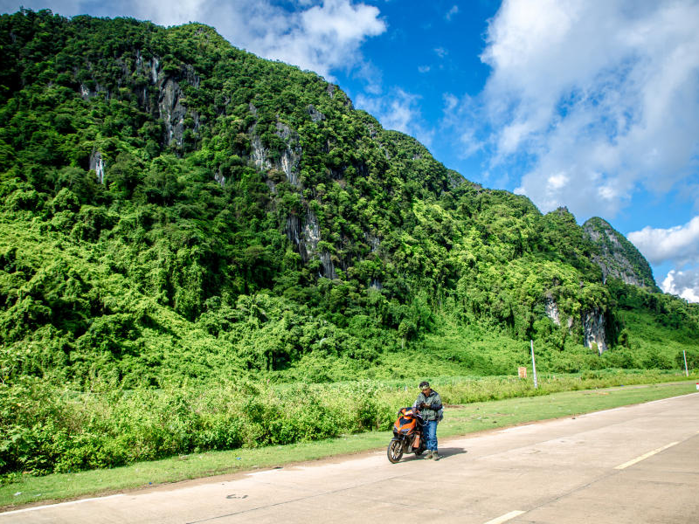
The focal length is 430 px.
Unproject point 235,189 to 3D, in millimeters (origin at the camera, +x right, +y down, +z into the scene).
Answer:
(-20944, -13422, 80565)

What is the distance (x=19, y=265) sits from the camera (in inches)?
1834

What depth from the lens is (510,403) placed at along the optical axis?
26730 millimetres

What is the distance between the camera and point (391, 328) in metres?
73.9

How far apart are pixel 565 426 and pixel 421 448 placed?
7.78 metres

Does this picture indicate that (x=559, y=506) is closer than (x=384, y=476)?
Yes

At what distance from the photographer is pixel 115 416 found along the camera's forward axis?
414 inches

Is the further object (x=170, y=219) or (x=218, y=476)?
(x=170, y=219)

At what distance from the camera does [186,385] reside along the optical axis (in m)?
14.4

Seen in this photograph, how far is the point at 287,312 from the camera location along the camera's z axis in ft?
209

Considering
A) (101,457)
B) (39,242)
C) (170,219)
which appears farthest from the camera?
(170,219)

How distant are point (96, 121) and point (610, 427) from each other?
3527 inches

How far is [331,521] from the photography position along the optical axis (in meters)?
5.02

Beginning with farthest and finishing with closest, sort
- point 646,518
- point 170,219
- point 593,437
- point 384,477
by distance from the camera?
point 170,219 → point 593,437 → point 384,477 → point 646,518

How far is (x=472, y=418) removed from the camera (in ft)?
61.1

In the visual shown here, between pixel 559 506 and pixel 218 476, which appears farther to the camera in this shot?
pixel 218 476

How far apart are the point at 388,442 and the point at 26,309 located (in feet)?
142

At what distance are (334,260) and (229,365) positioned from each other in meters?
32.1

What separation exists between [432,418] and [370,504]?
4177 mm

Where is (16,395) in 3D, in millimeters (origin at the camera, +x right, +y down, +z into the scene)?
(-7247, 2904, 9666)

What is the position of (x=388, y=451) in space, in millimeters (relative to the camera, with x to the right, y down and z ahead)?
(829, 4024, 9149)

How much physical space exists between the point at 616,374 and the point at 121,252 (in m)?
70.5

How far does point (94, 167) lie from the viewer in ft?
221
